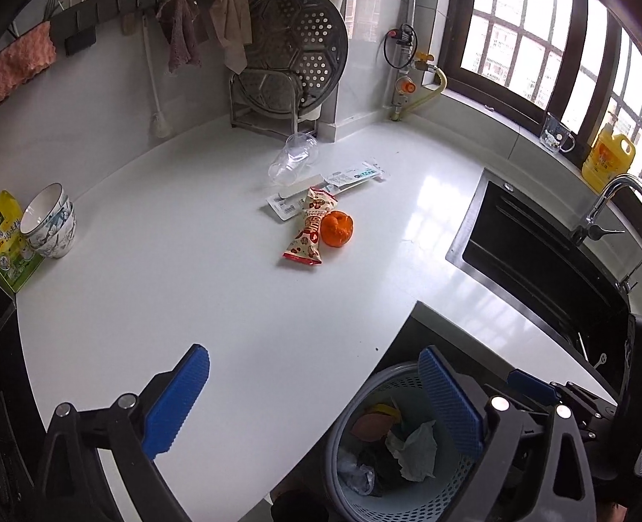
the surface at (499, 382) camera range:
28.8 cm.
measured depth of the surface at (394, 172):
49.6 cm.
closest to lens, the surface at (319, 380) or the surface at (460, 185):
The surface at (319, 380).
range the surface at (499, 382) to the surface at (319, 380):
27.6 cm.
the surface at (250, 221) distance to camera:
37.4 cm.
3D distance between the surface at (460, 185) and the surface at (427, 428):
51.5 cm.
